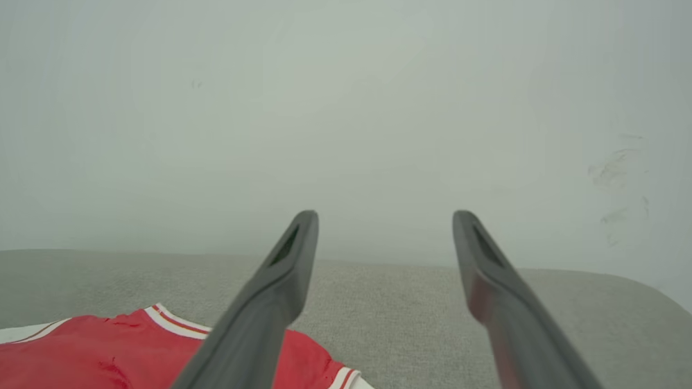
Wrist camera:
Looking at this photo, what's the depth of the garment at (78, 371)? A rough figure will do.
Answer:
24 cm
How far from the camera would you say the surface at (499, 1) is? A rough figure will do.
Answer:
50 cm
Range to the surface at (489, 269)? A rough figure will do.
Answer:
8 cm
